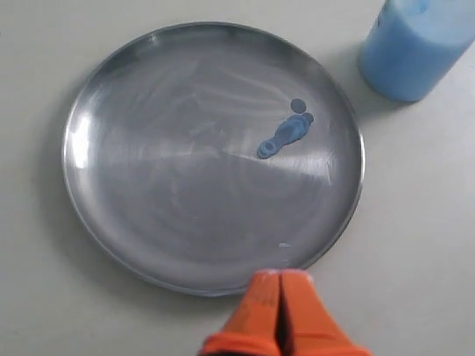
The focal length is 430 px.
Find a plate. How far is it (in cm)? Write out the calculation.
Pixel: (213, 149)
Edges: (75, 208), (349, 104)
Size in pixels = √((349 - 75)² + (208 - 104)²) = 293 px
Real size ≈ 25.8 cm
Depth = focal length · real size / size in pixels = 430 · 25.8 / 293 = 37.9 cm
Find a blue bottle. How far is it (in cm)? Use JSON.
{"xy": [417, 39], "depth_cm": 36.2}
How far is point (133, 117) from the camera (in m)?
0.39
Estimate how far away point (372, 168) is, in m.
0.41
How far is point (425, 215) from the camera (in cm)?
40.0
